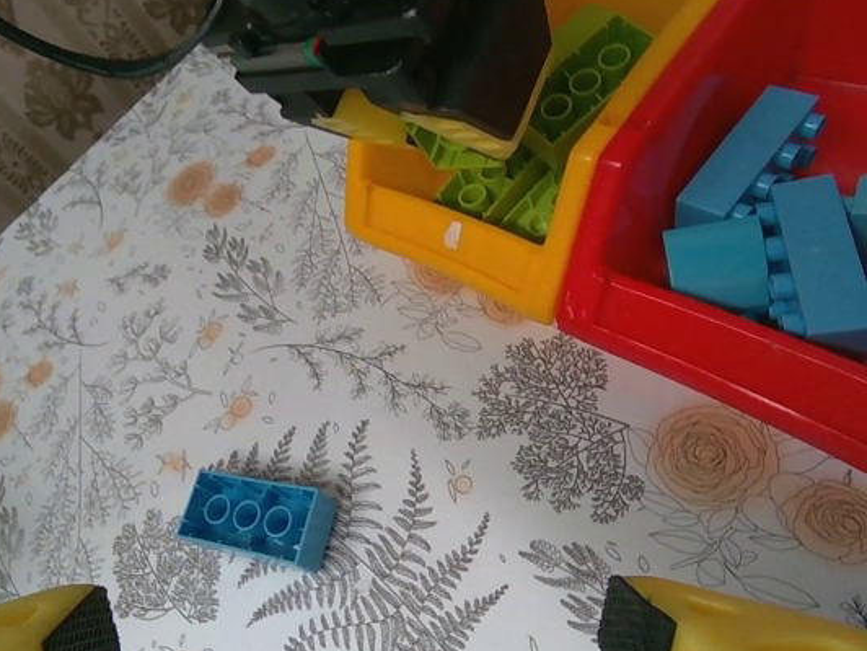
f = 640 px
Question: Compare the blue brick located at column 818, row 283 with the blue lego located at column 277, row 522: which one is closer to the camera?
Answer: That would be the blue brick.

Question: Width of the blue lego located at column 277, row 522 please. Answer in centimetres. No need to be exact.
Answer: It's about 3 centimetres across.

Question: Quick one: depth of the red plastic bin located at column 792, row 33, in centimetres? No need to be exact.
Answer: That's 25 centimetres.

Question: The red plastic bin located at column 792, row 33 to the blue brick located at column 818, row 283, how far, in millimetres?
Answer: About 118 millimetres apart.

